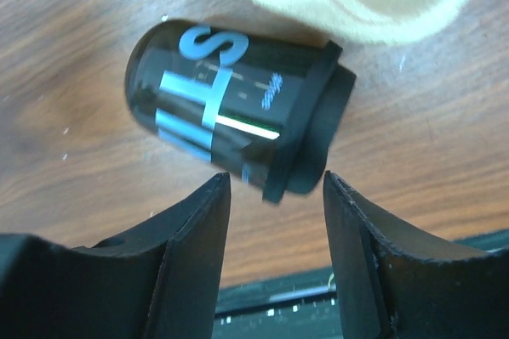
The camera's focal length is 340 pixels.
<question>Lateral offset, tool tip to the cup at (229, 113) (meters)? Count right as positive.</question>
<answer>-0.020</answer>
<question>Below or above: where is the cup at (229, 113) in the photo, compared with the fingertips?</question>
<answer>above</answer>
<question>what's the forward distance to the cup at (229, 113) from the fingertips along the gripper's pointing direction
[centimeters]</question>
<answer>2.1</answer>
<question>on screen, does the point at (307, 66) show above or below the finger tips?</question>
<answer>above</answer>
